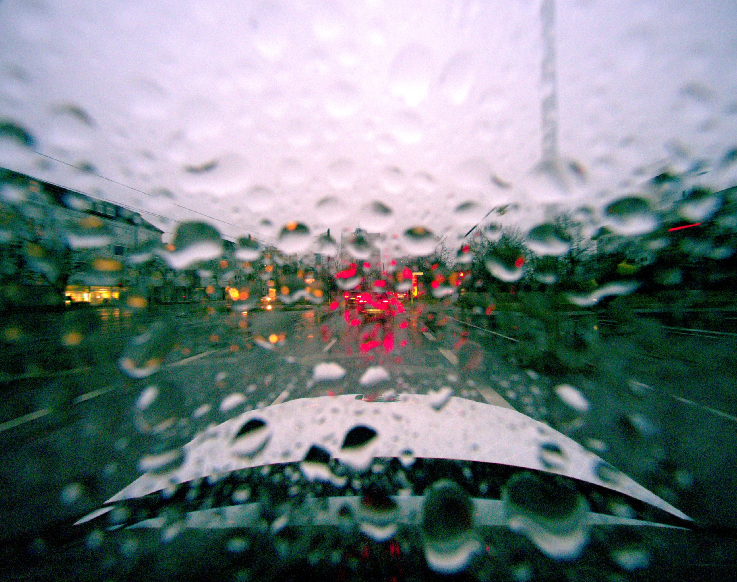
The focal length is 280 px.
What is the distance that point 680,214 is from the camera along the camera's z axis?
5.80 meters

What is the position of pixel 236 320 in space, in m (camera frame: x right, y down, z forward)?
(-10.63, 2.39, 21.46)

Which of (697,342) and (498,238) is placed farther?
(498,238)

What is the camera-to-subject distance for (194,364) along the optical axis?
613 centimetres

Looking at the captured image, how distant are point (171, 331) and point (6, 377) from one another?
19644mm

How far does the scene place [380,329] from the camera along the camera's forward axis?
43.0 feet

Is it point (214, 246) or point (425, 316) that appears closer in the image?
point (425, 316)

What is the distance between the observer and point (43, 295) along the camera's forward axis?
35.3 meters

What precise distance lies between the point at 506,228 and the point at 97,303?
58.2m

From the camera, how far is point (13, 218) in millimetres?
32660

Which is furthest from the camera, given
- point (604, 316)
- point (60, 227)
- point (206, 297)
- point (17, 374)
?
point (60, 227)

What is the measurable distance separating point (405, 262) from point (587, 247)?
51.7ft

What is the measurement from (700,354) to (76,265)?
60.2 m

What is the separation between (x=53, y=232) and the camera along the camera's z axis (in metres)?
36.4

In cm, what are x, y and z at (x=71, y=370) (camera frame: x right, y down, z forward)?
(-612, 163, 559)

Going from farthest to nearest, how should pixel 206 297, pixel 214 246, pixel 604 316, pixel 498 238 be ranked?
1. pixel 214 246
2. pixel 498 238
3. pixel 206 297
4. pixel 604 316

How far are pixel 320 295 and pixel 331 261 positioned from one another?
8510 mm

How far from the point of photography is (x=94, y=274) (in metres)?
41.9

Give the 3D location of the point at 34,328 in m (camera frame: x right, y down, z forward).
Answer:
(-42.42, 4.90, 34.51)

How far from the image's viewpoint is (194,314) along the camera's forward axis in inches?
917

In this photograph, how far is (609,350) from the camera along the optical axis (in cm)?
652

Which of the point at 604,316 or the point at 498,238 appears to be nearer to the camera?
the point at 604,316

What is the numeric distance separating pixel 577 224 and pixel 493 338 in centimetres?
2398
